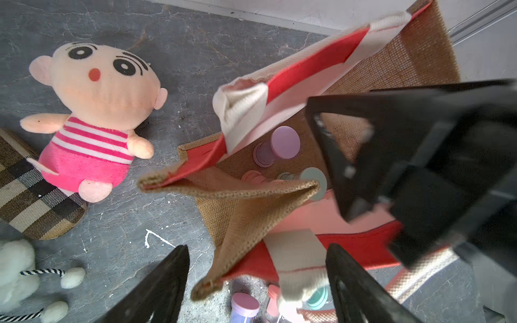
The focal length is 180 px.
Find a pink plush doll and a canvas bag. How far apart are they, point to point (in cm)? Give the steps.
Pink plush doll: pixel (105, 83), depth ≈ 20.5 cm
Canvas bag: pixel (426, 63), depth ≈ 16.1 cm
Gap across the image ≈ 32.4 cm
Depth gap = 20.5 - 16.1 = 4.4 cm
Distance = √(gap across the image² + depth gap²) = √(32.4² + 4.4²) = 32.7 cm
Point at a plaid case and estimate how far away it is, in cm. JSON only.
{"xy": [45, 211], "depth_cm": 21.7}
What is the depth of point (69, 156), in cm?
20.3
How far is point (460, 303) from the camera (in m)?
0.44
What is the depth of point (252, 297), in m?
0.28
